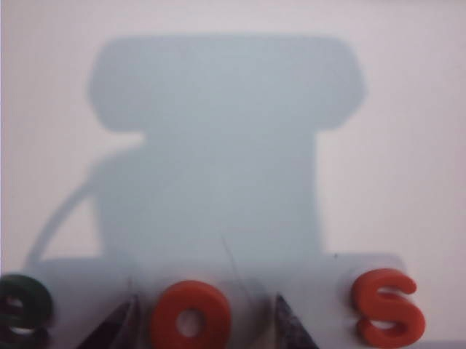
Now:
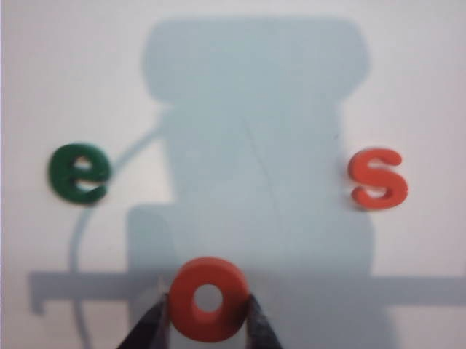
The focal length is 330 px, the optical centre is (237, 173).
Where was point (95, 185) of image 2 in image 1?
[32, 330]
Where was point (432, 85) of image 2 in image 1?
[445, 193]
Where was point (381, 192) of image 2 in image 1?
[392, 325]
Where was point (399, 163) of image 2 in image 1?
[413, 291]
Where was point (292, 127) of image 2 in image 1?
[281, 246]
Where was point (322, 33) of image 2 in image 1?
[313, 135]
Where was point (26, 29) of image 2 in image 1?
out of view
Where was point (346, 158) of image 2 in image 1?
[348, 281]
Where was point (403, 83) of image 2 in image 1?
[411, 192]
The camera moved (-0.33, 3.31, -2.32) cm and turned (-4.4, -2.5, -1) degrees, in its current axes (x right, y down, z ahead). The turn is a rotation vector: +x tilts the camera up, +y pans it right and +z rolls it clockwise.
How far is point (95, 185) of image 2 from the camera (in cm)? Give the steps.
Match in image 1: (32, 330)
Lens distortion: small
Without the rotation = (32, 330) rotated by (4.4, 2.5, 1) degrees = (55, 293)
Disparity in y = 293 - 185 = 108 px
Pixels from centre = 293 - 173 = 120 px
Depth = (focal length * move down - pixels from centre * move ahead) / disparity = (330 * 3.31 - 120 * (-2.32)) / 108 = (1092.3 - (-278.4)) / 108 = 1370.7 / 108 = 12.7 cm
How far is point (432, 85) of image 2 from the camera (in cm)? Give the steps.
Match in image 1: (445, 193)
Lens distortion: small
Without the rotation = (445, 193) rotated by (4.4, 2.5, 1) degrees = (465, 172)
Disparity in y = 172 - 85 = 87 px
Pixels from centre = 172 - 173 = -1 px
Depth = (focal length * move down - pixels from centre * move ahead) / disparity = (330 * 3.31 - (-1) * (-2.32)) / 87 = (1092.3 - 2.32) / 87 = 1089.98 / 87 = 12.5 cm
